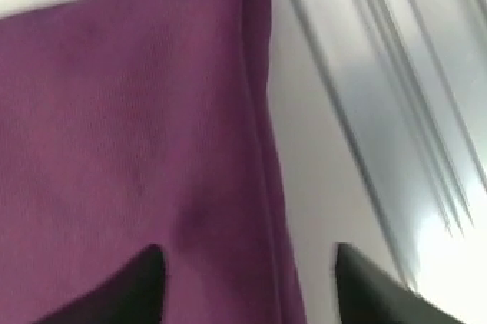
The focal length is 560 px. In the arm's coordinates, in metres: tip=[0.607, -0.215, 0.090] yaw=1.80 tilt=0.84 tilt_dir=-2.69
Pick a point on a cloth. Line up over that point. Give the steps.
Cloth: pixel (46, 169)
Spot straight below the gripper: (258, 250)
Error right in the image ≈ -0.078 m
Error up in the image ≈ 0.022 m
Image right, in the arm's axes = (cos(yaw), sin(yaw)) = (cos(1.80), sin(1.80)) = (-0.227, 0.974)
Image up, in the arm's axes = (-sin(yaw), cos(yaw)) = (-0.974, -0.227)
Move = error right × image right + error up × image up = -0.078 × (-0.227, 0.974) + 0.022 × (-0.974, -0.227) = (-0.004, -0.081) m
Target = tip + move = (0.607, -0.215) + (-0.004, -0.081) = (0.603, -0.296) m
Distance to move = √((-0.004)² + (-0.081)²) = 0.081 m
Lined up before moving (within 0.02 m)? 0.081 ≥ 0.02, so no
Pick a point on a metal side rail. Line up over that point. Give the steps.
Metal side rail: pixel (446, 125)
Spot straight below the gripper: (258, 250)
Error right in the image ≈ 0.056 m
Error up in the image ≈ 0.038 m
Image right, in the arm's axes = (cos(yaw), sin(yaw)) = (cos(1.80), sin(1.80)) = (-0.227, 0.974)
Image up, in the arm's axes = (-sin(yaw), cos(yaw)) = (-0.974, -0.227)
Move = error right × image right + error up × image up = 0.056 × (-0.227, 0.974) + 0.038 × (-0.974, -0.227) = (-0.050, 0.046) m
Target = tip + move = (0.607, -0.215) + (-0.050, 0.046) = (0.557, -0.169) m
Distance to move = √((-0.050)² + 0.046²) = 0.068 m
Lined up before moving (within 0.02 m)? 0.068 ≥ 0.02, so no
